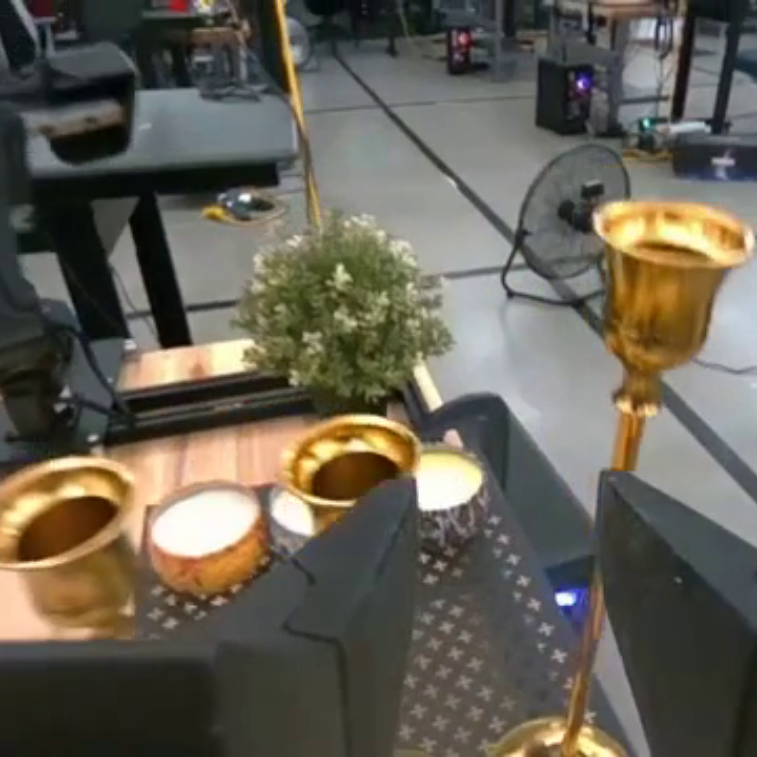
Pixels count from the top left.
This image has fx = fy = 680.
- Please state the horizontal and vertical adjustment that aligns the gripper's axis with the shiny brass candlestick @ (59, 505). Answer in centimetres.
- It's 9.8 cm to the left and 2.4 cm down.
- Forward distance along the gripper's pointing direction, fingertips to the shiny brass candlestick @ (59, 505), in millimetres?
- About 37 mm, forward only.
